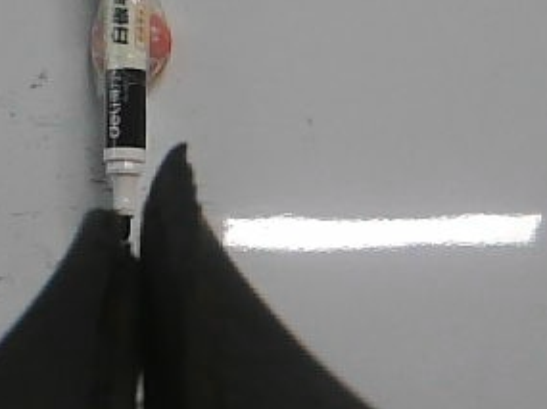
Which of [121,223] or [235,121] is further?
[235,121]

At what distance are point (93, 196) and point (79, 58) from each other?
0.169 ft

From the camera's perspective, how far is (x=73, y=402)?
7.7 cm

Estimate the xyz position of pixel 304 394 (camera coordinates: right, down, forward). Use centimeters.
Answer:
(0.2, 1.5, 8.2)

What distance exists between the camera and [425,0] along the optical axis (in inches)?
14.09

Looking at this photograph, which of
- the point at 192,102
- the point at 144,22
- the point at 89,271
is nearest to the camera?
the point at 89,271

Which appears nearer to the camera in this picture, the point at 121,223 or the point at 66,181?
the point at 121,223

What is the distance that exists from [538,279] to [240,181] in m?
0.108

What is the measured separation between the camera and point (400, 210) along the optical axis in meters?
0.350

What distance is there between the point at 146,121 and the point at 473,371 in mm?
141

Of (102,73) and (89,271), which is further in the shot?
(102,73)

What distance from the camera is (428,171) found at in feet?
1.156

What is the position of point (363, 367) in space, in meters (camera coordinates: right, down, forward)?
(0.030, 0.055, 0.342)

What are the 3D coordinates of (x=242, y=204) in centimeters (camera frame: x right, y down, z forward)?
(-1.1, 0.0, 34.4)

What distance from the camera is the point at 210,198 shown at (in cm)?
34.2

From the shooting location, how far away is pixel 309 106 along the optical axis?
35.0 centimetres

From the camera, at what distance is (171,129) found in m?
0.343

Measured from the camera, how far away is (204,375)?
83 mm

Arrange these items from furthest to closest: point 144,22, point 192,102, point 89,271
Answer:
point 192,102
point 144,22
point 89,271

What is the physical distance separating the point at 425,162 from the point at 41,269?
0.143 meters

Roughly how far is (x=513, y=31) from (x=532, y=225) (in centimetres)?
7.1

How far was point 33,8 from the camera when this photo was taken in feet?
1.115

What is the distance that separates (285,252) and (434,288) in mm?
53
